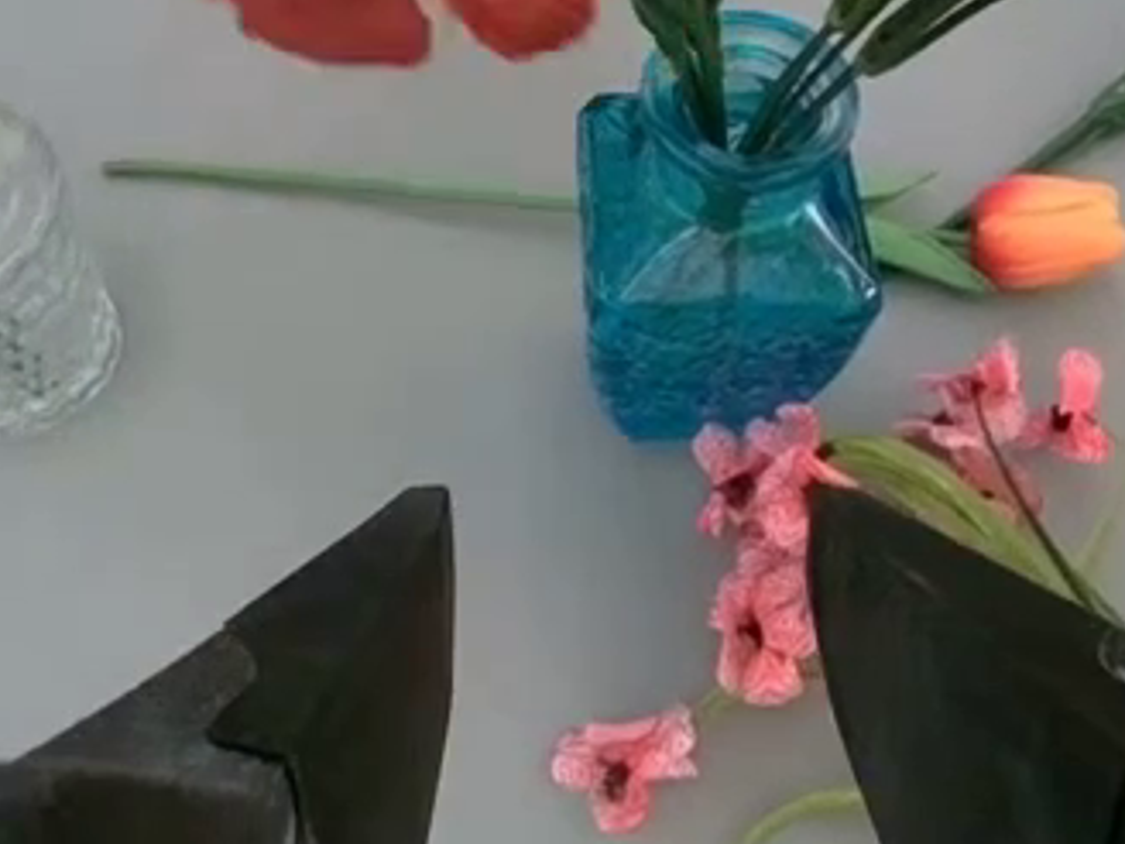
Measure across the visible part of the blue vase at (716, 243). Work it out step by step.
Physical size ≈ 6.4 cm
Opposite edges: (585, 255), (865, 231)
Size in pixels = √((865 - 585)² + (255 - 231)²) = 281 px
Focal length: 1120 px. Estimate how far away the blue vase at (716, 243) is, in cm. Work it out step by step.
Distance from the camera = focal length · physical size / size in pixels = 1120 · 6.4 / 281 = 25.5 cm
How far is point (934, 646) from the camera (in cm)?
7.9
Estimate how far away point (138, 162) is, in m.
0.383
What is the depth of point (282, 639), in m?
0.074
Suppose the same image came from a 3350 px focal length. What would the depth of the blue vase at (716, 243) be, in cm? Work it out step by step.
Distance from the camera = focal length · physical size / size in pixels = 3350 · 6.4 / 281 = 76.3 cm
